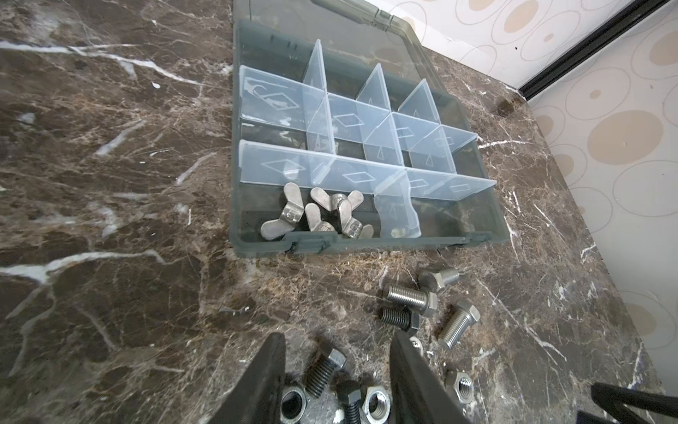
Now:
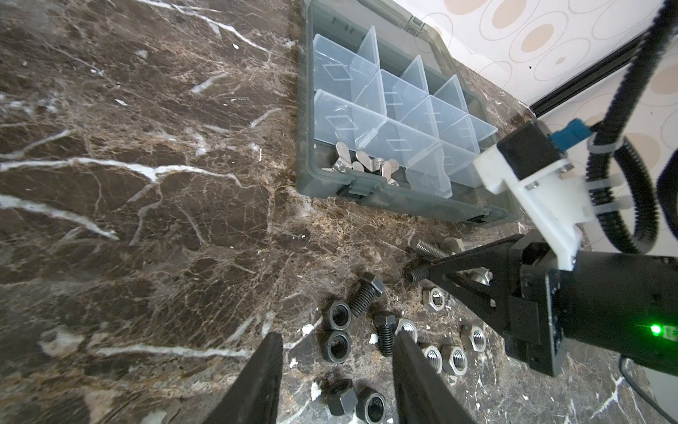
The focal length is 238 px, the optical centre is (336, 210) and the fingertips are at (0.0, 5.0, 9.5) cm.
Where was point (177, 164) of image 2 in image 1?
[76, 253]
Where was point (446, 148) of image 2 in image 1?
[414, 173]
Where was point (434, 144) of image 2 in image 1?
[398, 172]
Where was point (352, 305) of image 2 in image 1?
[308, 385]
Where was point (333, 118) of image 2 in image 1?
[271, 163]
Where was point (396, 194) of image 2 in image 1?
[352, 246]
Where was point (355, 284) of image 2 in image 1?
[314, 353]
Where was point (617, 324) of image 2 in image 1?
out of view
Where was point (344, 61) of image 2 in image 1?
[283, 90]
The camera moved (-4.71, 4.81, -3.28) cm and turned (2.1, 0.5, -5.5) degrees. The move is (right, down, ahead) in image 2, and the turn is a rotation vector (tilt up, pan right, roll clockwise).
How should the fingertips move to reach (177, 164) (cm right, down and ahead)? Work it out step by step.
Match in image 1: (76, 253)
Lens distortion: small
Corrected for the turn = (76, 253) rotated by (-2.1, -0.5, 5.5) degrees = (67, 237)
Shift in x = 67 − 177 = -110 px
Pixels from centre = 67 − 336 = -269 px
Depth = (focal length × move right − pixels from centre × move ahead) ÷ shift = (238 × (-4.71) − (-269) × (-3.28)) ÷ (-110) = (-1120.98 − 882.32) ÷ (-110) = -2003.3 ÷ (-110) = 18.2 cm
Right of the camera ≈ -12.2 cm
Down from the camera ≈ -3.3 cm
From the fingertips = (right, down, depth) − fingertips = (-12.2, -3.3, 18.2) − (0.0, 5.0, 9.5) = (-12.2, -8.3, 8.7) cm
Would closing now pinch that exact spot? no
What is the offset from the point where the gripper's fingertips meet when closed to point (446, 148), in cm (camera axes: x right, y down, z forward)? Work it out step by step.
Match in image 1: (414, 173)
Lens distortion: small
Corrected for the turn = (414, 173) rotated by (-2.1, -0.5, 5.5) degrees = (414, 189)
Shift in y = 189 − 148 = 41 px
Pixels from centre = 189 − 210 = -21 px
Depth = (focal length × move down − pixels from centre × move ahead) ÷ shift = (238 × 4.81 − (-21) × (-3.28)) ÷ 41 = (1144.78 − 68.88) ÷ 41 = 1075.9 ÷ 41 = 26.2 cm
Right of the camera ≈ 12.2 cm
Down from the camera ≈ -6.4 cm
From the fingertips = (right, down, depth) − fingertips = (12.2, -6.4, 26.2) − (0.0, 5.0, 9.5) = (12.2, -11.4, 16.7) cm
Would closing now pinch that exact spot? no
